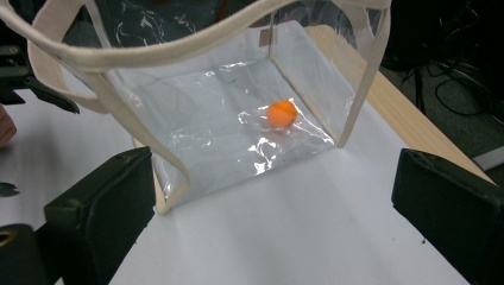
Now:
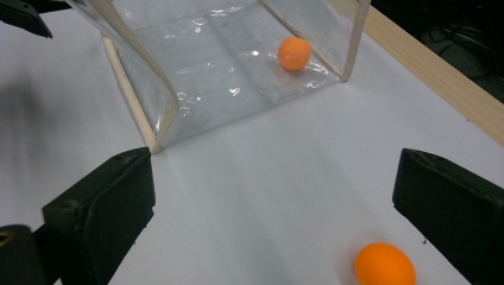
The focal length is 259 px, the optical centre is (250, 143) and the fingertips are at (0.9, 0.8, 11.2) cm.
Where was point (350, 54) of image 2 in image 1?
[349, 120]
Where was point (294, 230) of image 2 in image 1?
out of view
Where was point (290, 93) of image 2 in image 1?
[290, 157]
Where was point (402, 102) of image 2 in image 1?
[392, 172]
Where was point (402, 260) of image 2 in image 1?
out of view
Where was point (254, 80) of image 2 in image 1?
[257, 141]
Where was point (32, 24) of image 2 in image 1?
[63, 102]
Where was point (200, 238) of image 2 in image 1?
out of view
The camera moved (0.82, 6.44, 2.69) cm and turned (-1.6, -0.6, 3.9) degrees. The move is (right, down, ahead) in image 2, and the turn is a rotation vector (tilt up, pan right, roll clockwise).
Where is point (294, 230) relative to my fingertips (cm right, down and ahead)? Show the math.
Same point in image 1: out of view, so can't triangulate
Estimated depth ≈ 21.9 cm
Right of the camera = (x - centre x) * depth / focal length = (294 - 250) * 21.9 / 259 = 3.7 cm
Down from the camera = (y - centre y) * depth / focal length = (230 - 143) * 21.9 / 259 = 7.4 cm
Offset = (right, down, depth) - fingertips = (3.7, 7.4, 21.9) - (0.9, 0.8, 11.2) = (2.8, 6.6, 10.7) cm
If I closed now, would that point be between the fingertips? no
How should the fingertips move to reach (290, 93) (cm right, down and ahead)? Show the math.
Same point in image 1: (290, 157)
Lens distortion: small
With the camera's turn undone = (290, 157) rotated by (1.6, 0.6, -3.9) degrees = (293, 147)
Parallax in y = 147 - 93 = 54 px
Pixels from centre = 147 - 143 = 4 px
Depth = (focal length * move down - pixels from centre * move ahead) / parallax = (259 * 6.44 - 4 * 2.69) / 54 = (1667.96 - 10.76) / 54 = 1657.2 / 54 = 30.7 cm
Right of the camera = (x - centre x) * depth / focal length = (290 - 250) * 30.7 / 259 = 4.7 cm
Down from the camera = (y - centre y) * depth / focal length = (93 - 143) * 30.7 / 259 = -5.9 cm
Offset = (right, down, depth) - fingertips = (4.7, -5.9, 30.7) - (0.9, 0.8, 11.2) = (3.8, -6.7, 19.5) cm
If I closed now, would that point be between the fingertips? no
